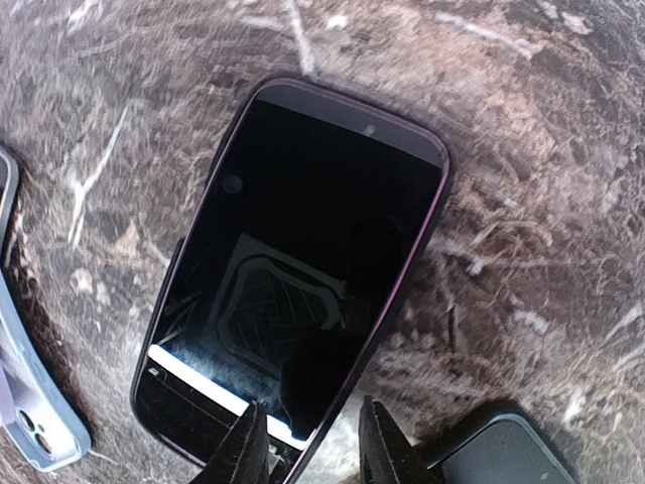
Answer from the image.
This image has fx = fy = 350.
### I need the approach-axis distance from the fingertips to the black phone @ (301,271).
The black phone @ (301,271): 3.1 cm.

